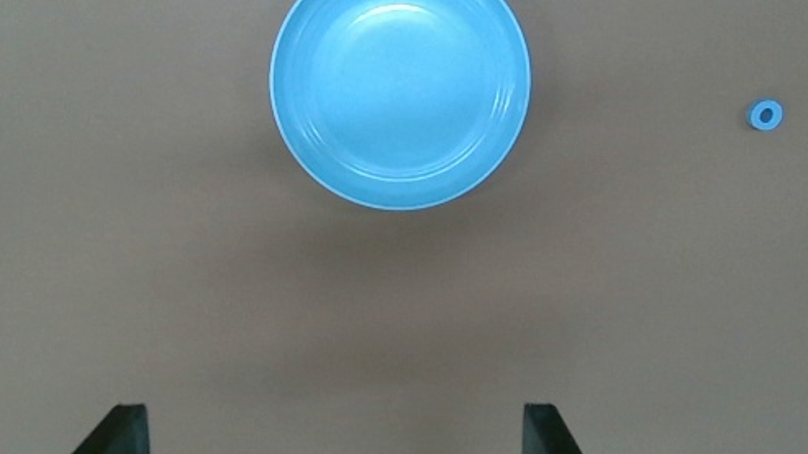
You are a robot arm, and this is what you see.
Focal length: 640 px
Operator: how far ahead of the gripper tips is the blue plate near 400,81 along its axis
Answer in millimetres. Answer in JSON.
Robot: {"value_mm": 347}
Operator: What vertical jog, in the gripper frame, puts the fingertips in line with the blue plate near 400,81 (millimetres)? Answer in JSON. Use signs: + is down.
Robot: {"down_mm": -108}
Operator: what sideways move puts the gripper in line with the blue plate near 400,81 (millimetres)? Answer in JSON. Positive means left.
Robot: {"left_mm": -28}
